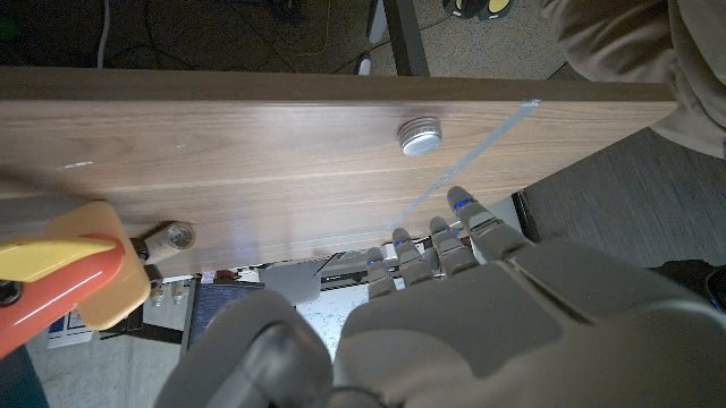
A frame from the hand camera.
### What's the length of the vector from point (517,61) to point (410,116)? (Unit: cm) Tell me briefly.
Roughly 168.6 cm.

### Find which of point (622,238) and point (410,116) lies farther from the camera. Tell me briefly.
The farther one is point (622,238).

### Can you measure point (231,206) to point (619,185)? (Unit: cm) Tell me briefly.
Best guess: 183.6 cm.

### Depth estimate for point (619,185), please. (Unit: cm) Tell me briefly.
About 133.4 cm.

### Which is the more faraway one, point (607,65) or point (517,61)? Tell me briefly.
The farther one is point (517,61).

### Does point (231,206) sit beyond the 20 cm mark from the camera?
yes

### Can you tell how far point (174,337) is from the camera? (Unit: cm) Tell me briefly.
That's 95.4 cm.

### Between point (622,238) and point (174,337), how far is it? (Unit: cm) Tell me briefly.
Around 215.5 cm.

